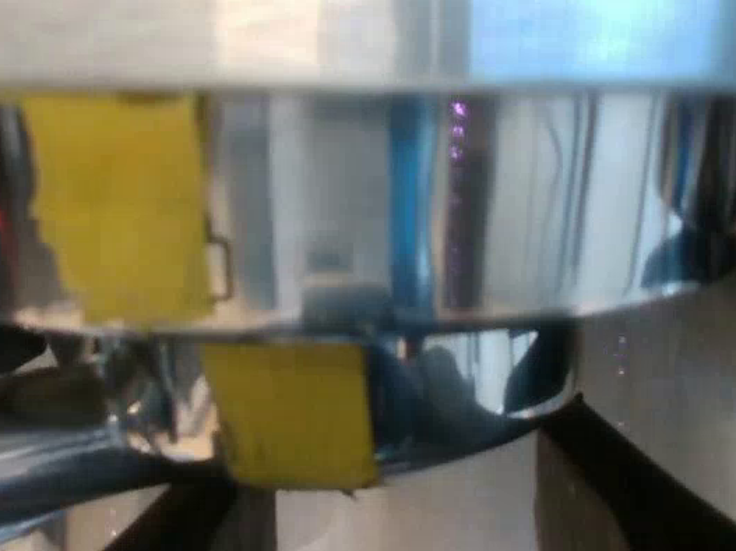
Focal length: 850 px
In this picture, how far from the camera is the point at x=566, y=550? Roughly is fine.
10 cm

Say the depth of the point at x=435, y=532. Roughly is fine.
18 cm

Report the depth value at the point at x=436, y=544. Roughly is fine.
18 cm

